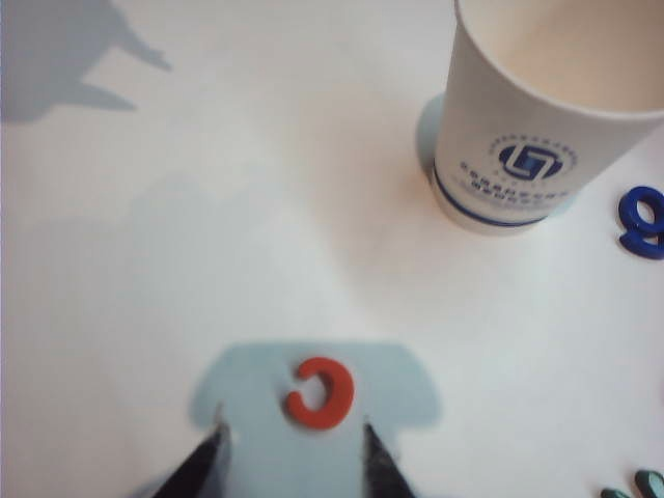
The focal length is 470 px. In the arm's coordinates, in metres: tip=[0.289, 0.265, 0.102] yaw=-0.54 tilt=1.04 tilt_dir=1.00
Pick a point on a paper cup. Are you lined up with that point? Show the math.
Paper cup: pixel (540, 115)
Going straight down, the gripper lands at: (299, 458)
Error right in the image ~ 0.060 m
Error up in the image ~ 0.078 m
Image right, in the arm's axes = (cos(yaw), sin(yaw)) = (cos(-0.54), sin(-0.54)) = (0.858, -0.514)
Image up, in the arm's axes = (-sin(yaw), cos(yaw)) = (0.514, 0.858)
Move = error right * image right + error up * image up = 0.060 * (0.858, -0.514) + 0.078 * (0.514, 0.858) = (0.092, 0.036) m
Goal = tip + move = (0.289, 0.265) + (0.092, 0.036) = (0.381, 0.301) m
Length of the move = sqrt(0.092**2 + 0.036**2) = 0.099 m
Lined up (within 0.02 m)? 0.099 >= 0.02, so no
